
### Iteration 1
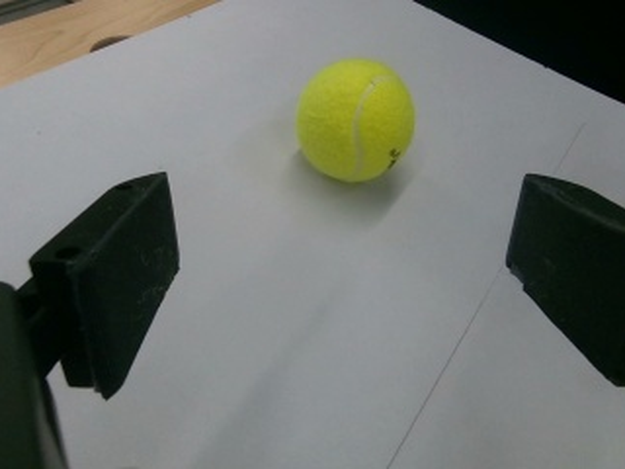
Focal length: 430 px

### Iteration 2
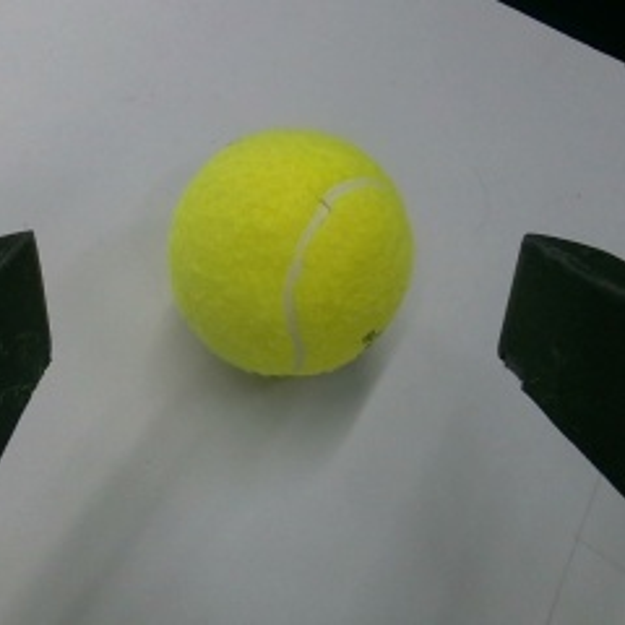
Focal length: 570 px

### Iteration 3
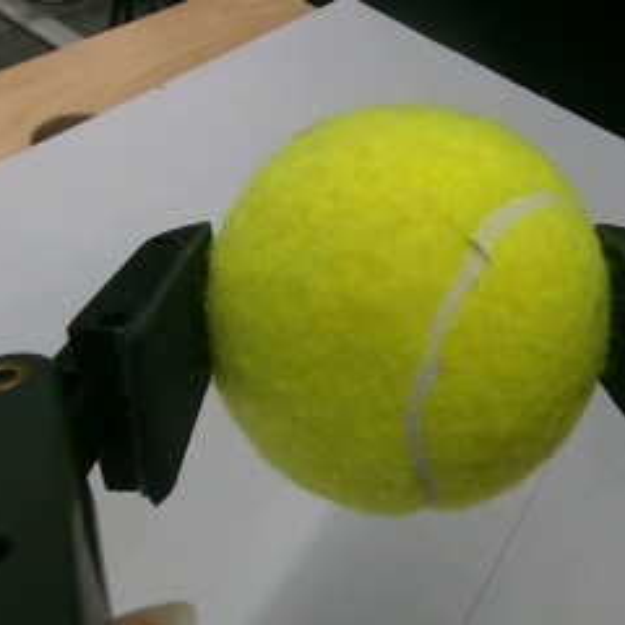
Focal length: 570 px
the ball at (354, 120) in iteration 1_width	61 mm.
